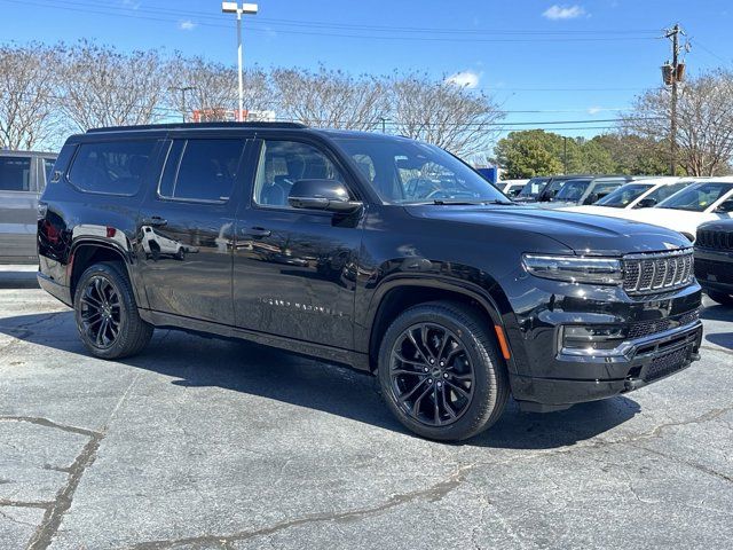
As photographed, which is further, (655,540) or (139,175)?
(139,175)

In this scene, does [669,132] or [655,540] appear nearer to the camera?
[655,540]

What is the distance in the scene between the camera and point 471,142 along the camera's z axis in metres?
34.4

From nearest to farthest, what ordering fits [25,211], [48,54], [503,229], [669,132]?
[503,229]
[25,211]
[48,54]
[669,132]

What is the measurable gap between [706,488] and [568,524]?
921 mm

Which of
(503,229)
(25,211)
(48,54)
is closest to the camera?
(503,229)

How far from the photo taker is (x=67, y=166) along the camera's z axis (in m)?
6.67

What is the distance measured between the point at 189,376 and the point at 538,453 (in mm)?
2980

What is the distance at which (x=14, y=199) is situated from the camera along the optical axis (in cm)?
1031

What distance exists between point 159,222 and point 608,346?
3538 mm

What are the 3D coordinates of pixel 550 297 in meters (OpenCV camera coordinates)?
(0.99, 0.12, 3.85)

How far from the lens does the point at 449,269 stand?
13.6 feet

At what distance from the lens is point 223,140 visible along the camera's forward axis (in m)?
5.54

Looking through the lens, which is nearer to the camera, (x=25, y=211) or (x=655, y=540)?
(x=655, y=540)

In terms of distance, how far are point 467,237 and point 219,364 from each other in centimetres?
303

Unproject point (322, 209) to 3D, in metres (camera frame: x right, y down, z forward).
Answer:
(-0.28, -0.42, 4.58)

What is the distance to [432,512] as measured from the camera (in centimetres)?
346

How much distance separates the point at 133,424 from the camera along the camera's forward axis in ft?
15.4

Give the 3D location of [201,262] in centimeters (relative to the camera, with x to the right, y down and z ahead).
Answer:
(-124, -9, 539)

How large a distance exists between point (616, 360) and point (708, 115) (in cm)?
2874

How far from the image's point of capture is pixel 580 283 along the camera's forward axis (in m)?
3.87

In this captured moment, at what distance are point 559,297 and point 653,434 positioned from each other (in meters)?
1.40

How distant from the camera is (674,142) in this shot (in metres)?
29.9
